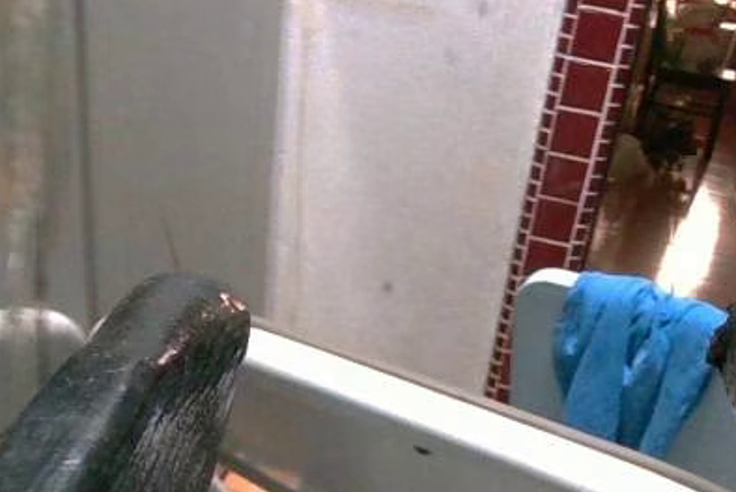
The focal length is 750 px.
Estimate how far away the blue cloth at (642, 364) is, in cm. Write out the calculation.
Physical size ~ 13.1 cm
Endpoints: (556, 333), (703, 387)
Apparent size = sqrt((703 - 556)**2 + (387 - 333)**2) = 157 px
Distance = focal length * physical size / apparent size = 750 * 13.1 / 157 = 62.6 cm
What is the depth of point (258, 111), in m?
0.843
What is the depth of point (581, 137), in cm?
78.1
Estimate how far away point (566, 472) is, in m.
0.305
